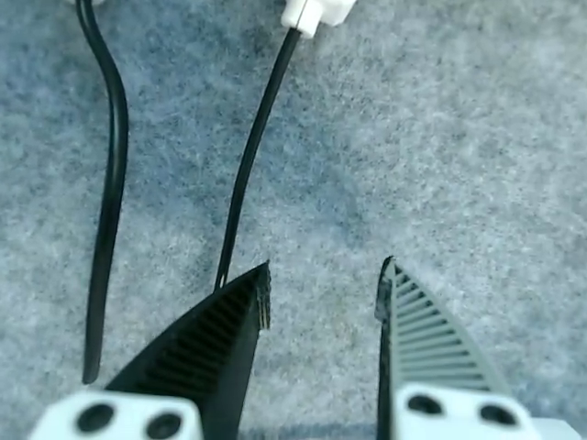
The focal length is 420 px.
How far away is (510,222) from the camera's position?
6.69 inches

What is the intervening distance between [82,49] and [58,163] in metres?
0.047

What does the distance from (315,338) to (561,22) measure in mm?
156

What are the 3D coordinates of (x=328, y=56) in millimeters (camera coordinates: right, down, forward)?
(18, -62, 164)

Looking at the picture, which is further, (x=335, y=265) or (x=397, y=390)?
(x=335, y=265)

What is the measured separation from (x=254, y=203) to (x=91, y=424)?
10.9 cm

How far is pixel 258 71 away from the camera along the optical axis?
16.7 cm

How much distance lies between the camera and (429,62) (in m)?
0.164

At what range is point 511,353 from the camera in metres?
0.175

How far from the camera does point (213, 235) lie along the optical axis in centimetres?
17.5

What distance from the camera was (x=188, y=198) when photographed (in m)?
0.174

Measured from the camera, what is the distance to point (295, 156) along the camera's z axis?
0.170 metres

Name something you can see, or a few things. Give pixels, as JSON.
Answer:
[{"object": "cord", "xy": [252, 156]}]

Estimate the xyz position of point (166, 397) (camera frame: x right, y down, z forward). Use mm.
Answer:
(-23, 35, 81)

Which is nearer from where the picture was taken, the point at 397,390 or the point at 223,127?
the point at 397,390

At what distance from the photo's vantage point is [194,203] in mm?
174

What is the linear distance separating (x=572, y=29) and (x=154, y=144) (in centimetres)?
16.7
